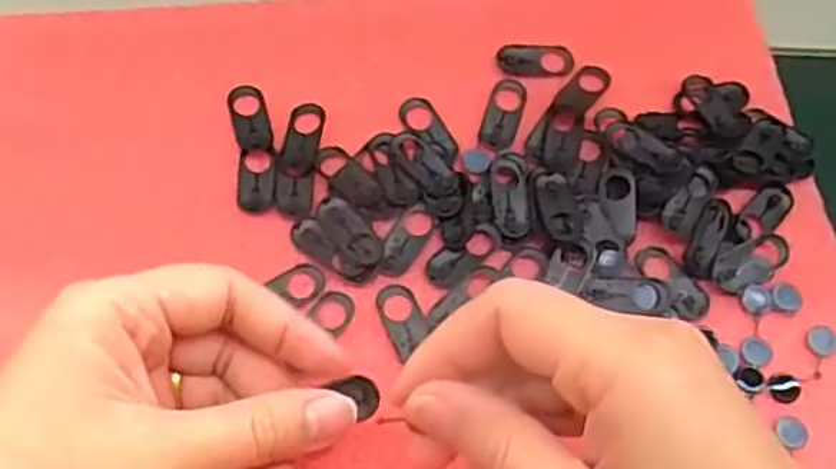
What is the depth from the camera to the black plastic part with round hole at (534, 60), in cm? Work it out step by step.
Edges: (496, 60), (574, 60)
Real span across the view ~ 3.2 cm
Span in the image = 574 - 496 = 78 px
Focal length ~ 800 px
Depth = focal length * real span / span in the image = 800 * 3.2 / 78 = 32.8 cm
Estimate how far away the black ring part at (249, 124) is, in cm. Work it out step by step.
Edges: (241, 85), (257, 150)
Real span across the view ~ 2.6 cm
Span in the image = sqrt((257 - 241)**2 + (150 - 85)**2) = 67 px
Depth = focal length * real span / span in the image = 800 * 2.6 / 67 = 31.0 cm
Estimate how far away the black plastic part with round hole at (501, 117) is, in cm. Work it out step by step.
Edges: (513, 79), (492, 150)
Real span across the view ~ 3.0 cm
Span in the image = sqrt((513 - 492)**2 + (150 - 79)**2) = 74 px
Depth = focal length * real span / span in the image = 800 * 3.0 / 74 = 32.4 cm
